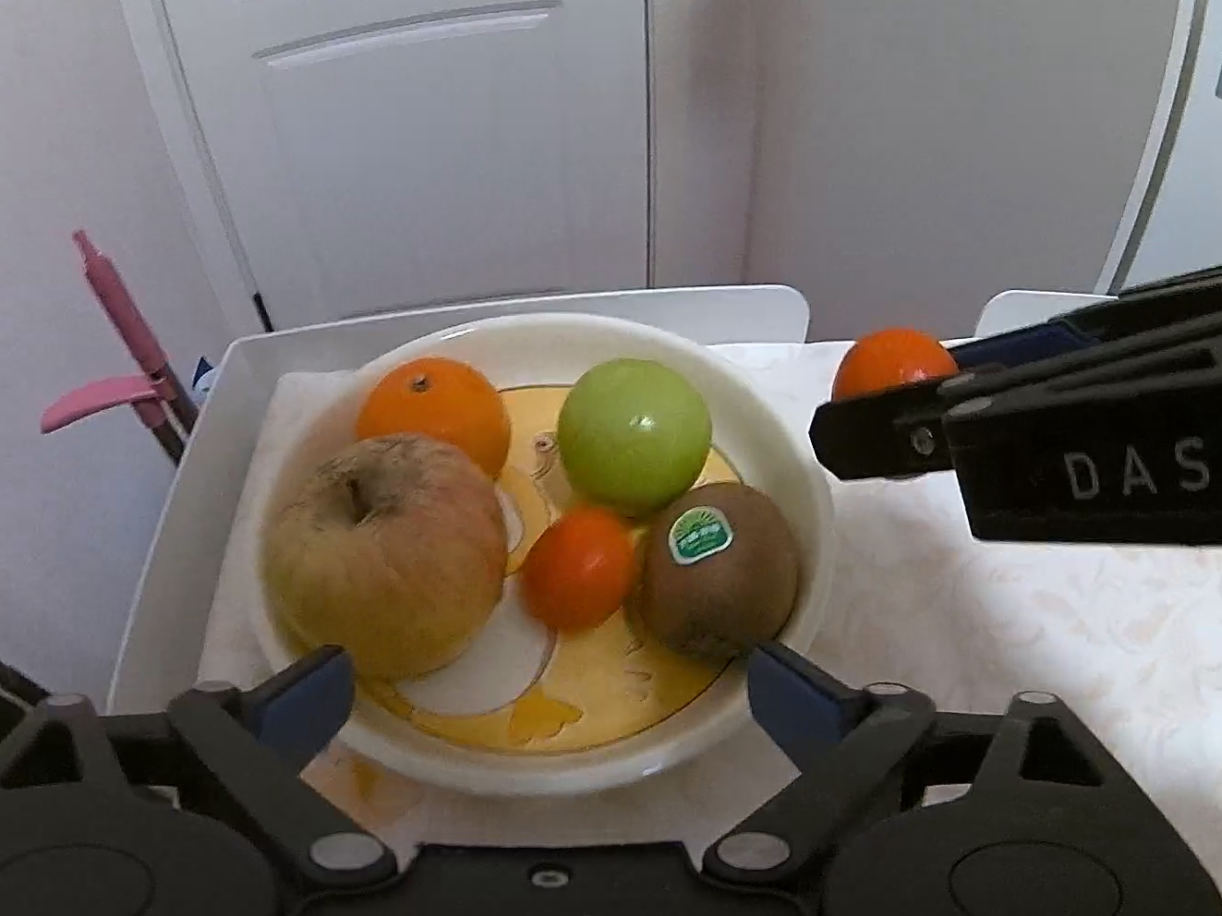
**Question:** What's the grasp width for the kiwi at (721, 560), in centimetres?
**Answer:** About 4.8 cm.

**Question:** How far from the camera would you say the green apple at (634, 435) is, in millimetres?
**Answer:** About 221 mm.

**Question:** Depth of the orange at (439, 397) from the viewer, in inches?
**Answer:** About 9.3 in.

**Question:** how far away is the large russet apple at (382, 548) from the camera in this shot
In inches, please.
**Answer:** About 6.8 in.

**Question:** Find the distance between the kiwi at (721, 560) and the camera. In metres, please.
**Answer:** About 0.193 m.

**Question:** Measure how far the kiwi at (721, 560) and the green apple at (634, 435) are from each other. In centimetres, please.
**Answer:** About 5.2 cm.

